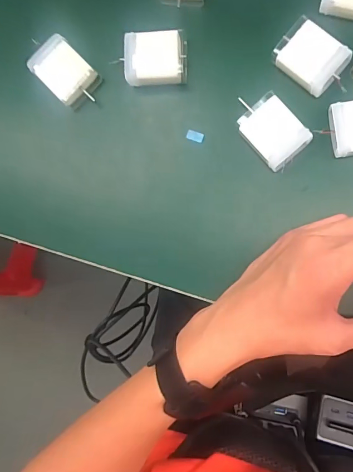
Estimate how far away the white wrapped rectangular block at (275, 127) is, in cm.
30.3
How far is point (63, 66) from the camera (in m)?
0.315
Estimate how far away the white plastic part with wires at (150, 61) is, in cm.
31.6
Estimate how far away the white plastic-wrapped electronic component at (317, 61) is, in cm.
29.7
